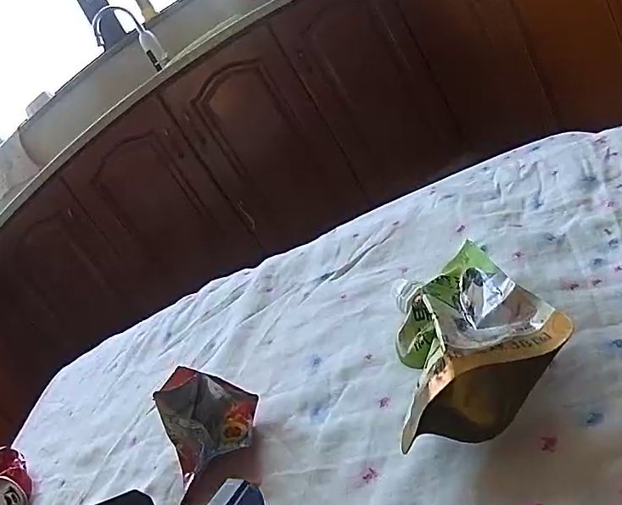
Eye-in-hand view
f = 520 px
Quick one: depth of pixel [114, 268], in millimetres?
1411
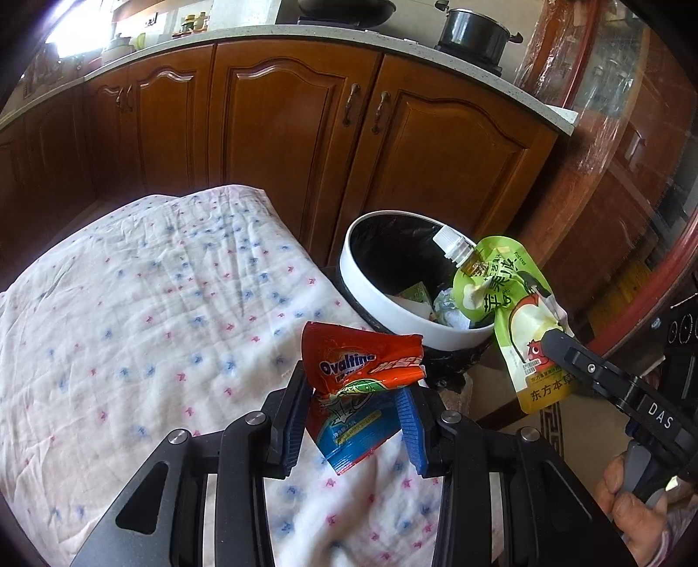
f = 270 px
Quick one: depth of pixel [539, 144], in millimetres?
501
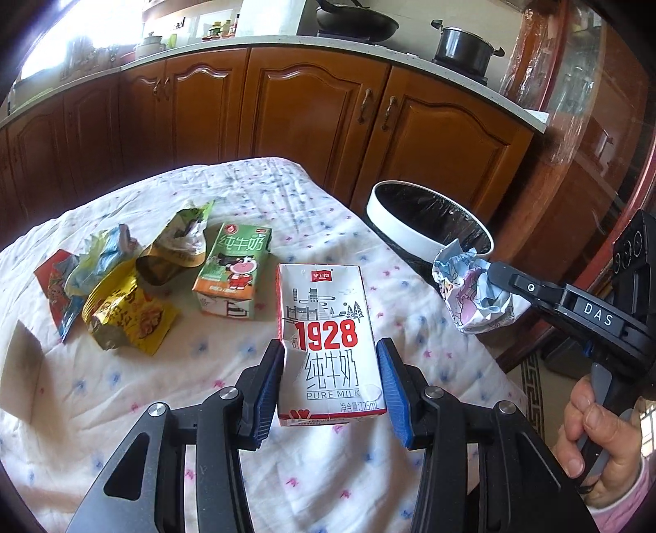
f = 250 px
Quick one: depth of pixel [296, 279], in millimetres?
125
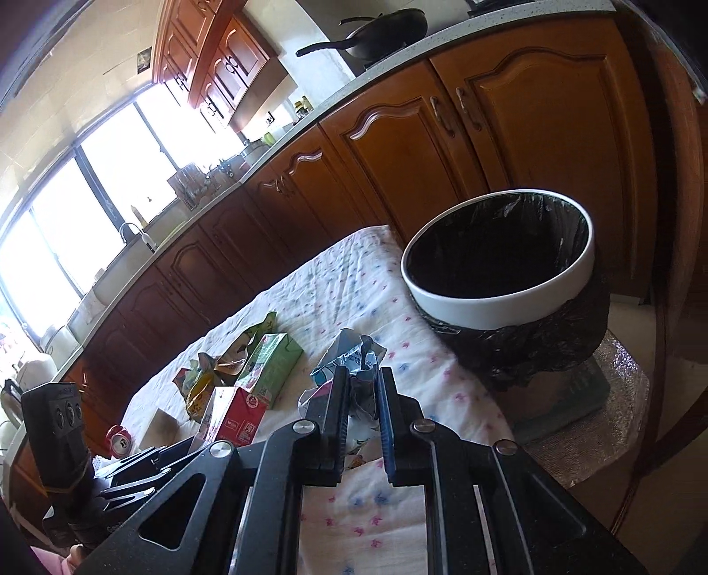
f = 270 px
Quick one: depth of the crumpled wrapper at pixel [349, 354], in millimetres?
143
